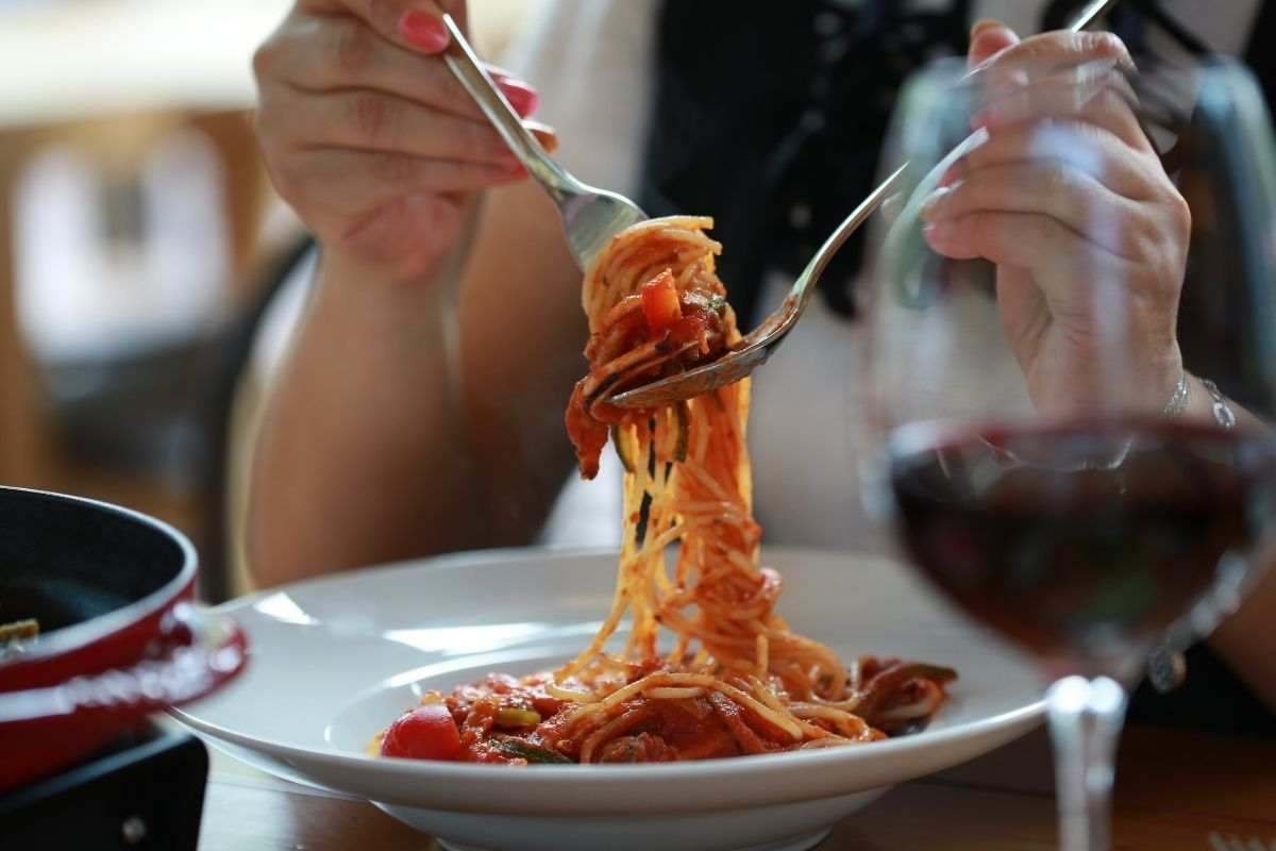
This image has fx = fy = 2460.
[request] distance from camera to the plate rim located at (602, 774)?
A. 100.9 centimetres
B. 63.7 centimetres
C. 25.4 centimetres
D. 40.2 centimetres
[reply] B. 63.7 centimetres
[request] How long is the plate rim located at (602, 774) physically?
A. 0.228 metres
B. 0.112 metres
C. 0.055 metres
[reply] A. 0.228 metres
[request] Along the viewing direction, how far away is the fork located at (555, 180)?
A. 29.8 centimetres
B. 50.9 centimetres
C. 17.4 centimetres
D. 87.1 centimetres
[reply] D. 87.1 centimetres
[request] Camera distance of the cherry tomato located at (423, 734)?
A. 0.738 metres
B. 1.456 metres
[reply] A. 0.738 metres
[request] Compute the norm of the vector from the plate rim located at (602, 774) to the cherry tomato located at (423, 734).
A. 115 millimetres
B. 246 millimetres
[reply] A. 115 millimetres
